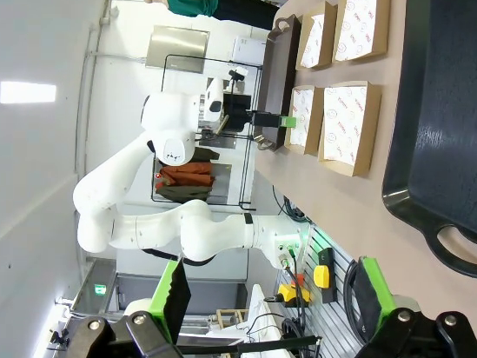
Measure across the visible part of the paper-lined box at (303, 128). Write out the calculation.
Physical size ≈ 15.3 cm
Edge pixels: (300, 153), (310, 85)
Apparent size = √((310 − 300)² + (153 − 85)²) = 69 px
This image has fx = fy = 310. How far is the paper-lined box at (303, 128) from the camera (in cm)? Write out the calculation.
Distance from the camera = focal length × physical size ÷ apparent size = 310 × 15.3 ÷ 69 = 68.7 cm
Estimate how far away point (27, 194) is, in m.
2.399
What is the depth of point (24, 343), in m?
2.074
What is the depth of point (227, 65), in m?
4.263
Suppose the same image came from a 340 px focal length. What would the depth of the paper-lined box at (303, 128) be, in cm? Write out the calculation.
Distance from the camera = focal length × physical size ÷ apparent size = 340 × 15.3 ÷ 69 = 75.4 cm
